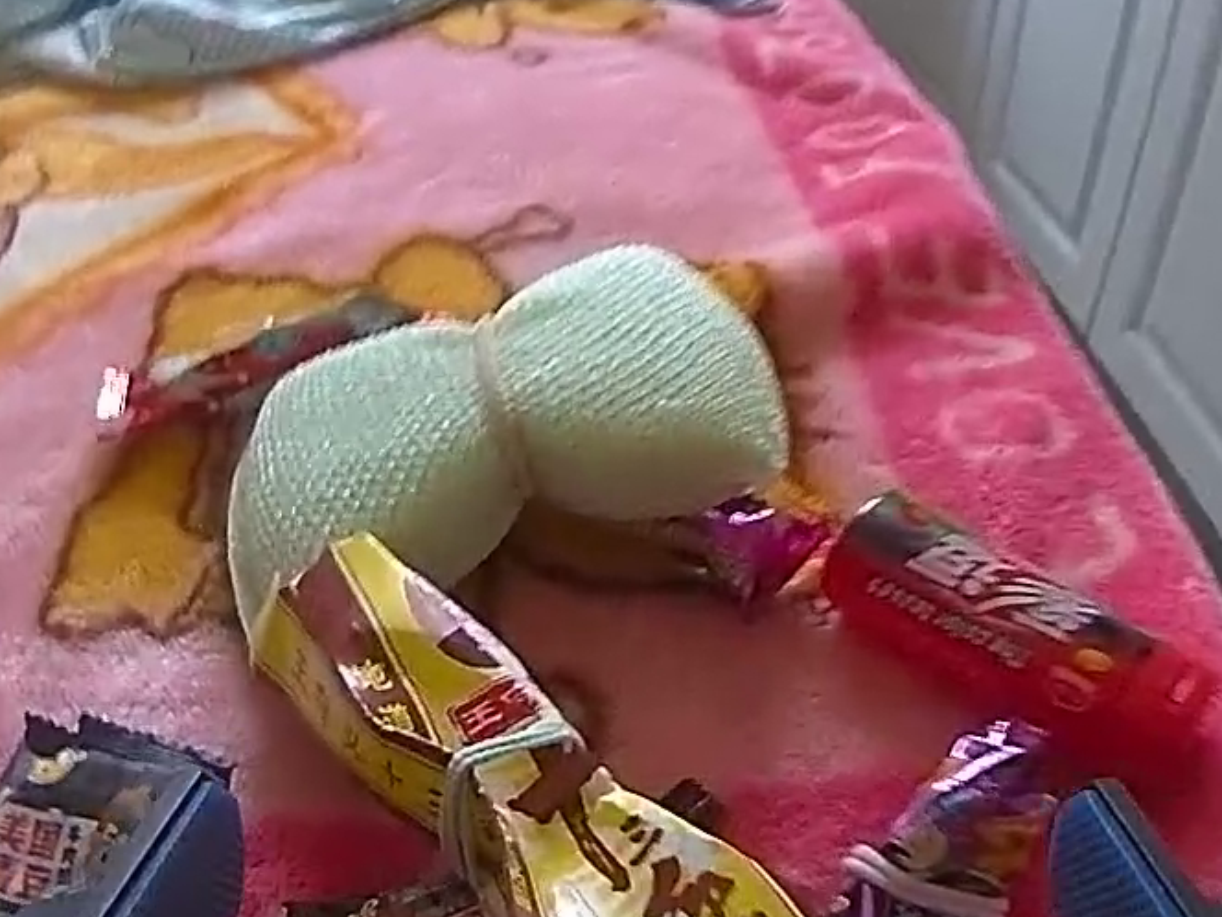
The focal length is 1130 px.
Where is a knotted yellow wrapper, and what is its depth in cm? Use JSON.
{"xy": [472, 722], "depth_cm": 19.4}
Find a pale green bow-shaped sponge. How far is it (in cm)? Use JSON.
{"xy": [512, 428], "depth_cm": 24.5}
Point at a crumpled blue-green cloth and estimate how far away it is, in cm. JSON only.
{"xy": [144, 19], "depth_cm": 49.7}
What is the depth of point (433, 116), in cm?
46.0
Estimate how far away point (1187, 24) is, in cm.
91.9
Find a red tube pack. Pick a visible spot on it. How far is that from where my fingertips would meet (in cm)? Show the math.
Where the fingertips would meet: at (657, 804), depth ≈ 12.9 cm
Red tube pack: at (1005, 617), depth ≈ 23.0 cm
Ahead = object depth - fingertip depth = 23.0 - 12.9 = 10.1 cm
Right of the fingertips ≈ 7.5 cm
Down from the fingertips ≈ -1.0 cm
Distance = √(ahead² + right² + down²) = √(10.1² + 7.5² + (-1.0)²) = 12.6 cm
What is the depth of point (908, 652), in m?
0.245
